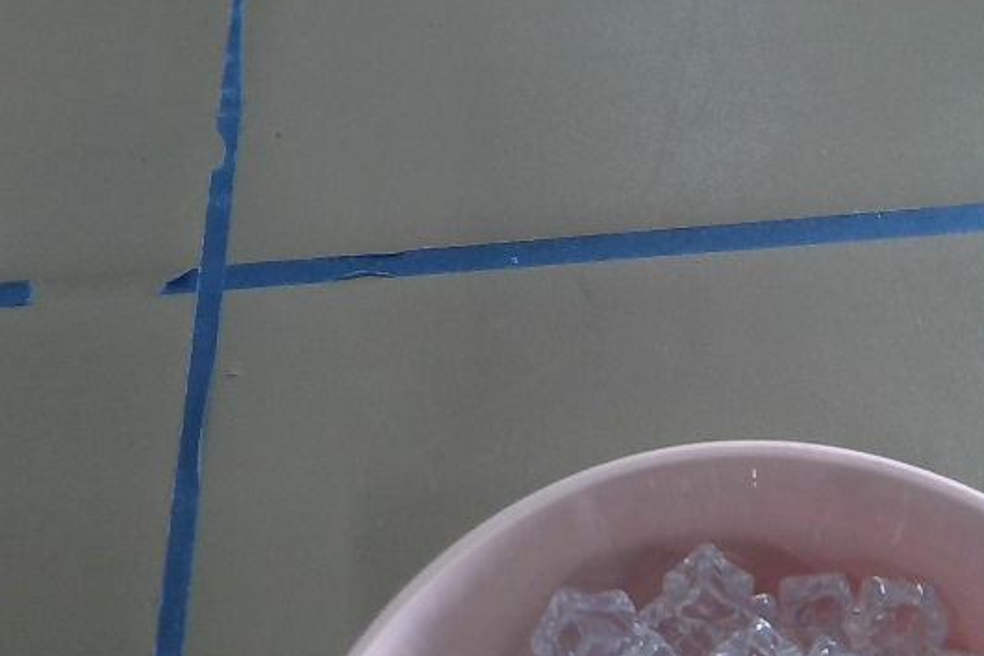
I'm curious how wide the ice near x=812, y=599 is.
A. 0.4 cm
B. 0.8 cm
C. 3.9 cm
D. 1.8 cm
D. 1.8 cm
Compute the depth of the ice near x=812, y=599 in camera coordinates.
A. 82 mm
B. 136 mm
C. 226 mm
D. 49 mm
C. 226 mm
